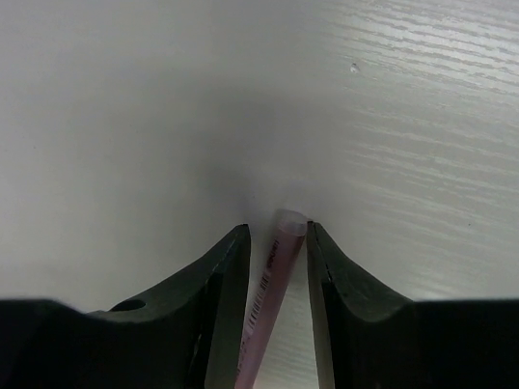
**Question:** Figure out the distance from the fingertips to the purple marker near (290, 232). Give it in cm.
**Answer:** 0.7 centimetres

